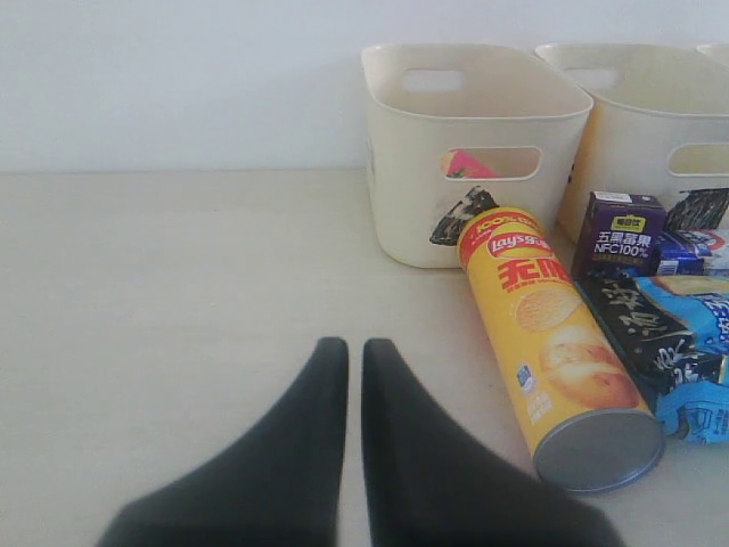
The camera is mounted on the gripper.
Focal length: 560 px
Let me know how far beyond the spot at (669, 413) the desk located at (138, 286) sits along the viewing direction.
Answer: 148 mm.
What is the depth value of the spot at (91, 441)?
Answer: 340 mm.
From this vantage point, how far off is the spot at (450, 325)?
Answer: 434 mm.
